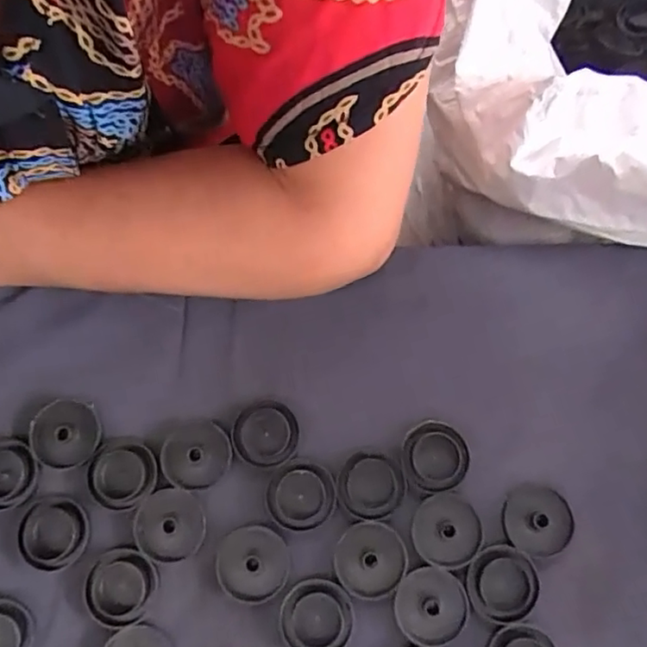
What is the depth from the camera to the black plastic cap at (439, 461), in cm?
27.7
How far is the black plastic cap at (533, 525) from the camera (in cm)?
27.1
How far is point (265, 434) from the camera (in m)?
0.276
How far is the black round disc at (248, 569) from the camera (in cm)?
26.5
